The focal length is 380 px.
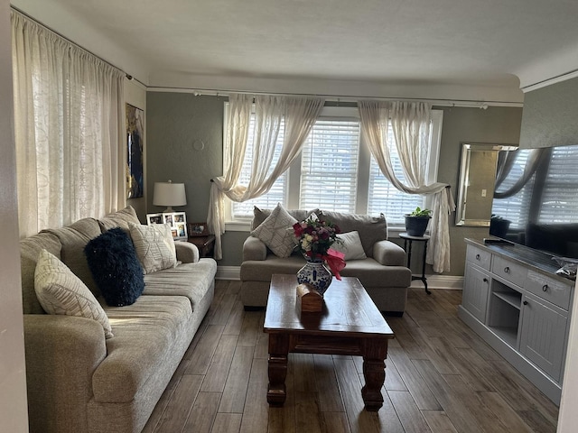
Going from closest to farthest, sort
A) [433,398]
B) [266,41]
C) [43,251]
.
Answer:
[43,251] → [433,398] → [266,41]

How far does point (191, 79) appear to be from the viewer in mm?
4617

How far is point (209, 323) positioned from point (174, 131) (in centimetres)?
245

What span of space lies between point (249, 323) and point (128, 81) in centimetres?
282

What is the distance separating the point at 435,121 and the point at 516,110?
99cm

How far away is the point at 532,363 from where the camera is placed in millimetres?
2787

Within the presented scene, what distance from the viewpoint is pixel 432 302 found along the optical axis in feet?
14.5

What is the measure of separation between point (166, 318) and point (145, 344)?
1.22 ft

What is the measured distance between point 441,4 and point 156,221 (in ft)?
11.2

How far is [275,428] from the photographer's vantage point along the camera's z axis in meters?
2.17

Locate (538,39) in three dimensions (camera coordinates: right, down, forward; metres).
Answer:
(1.94, -1.38, 2.96)

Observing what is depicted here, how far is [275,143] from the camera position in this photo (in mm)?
4652

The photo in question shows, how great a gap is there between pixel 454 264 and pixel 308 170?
2266 mm

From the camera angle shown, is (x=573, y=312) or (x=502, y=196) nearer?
(x=573, y=312)

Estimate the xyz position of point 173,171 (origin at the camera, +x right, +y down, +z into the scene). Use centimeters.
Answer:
(-145, -56, 479)

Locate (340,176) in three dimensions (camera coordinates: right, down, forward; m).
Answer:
(0.66, -0.51, 4.87)

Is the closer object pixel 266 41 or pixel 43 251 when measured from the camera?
pixel 43 251

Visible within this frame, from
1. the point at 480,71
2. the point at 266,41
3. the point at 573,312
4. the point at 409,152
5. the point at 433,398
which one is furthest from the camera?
the point at 409,152

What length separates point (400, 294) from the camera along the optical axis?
3908mm

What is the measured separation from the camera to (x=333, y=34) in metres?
3.08

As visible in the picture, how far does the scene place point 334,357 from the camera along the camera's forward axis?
9.98 ft

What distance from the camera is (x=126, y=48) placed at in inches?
147
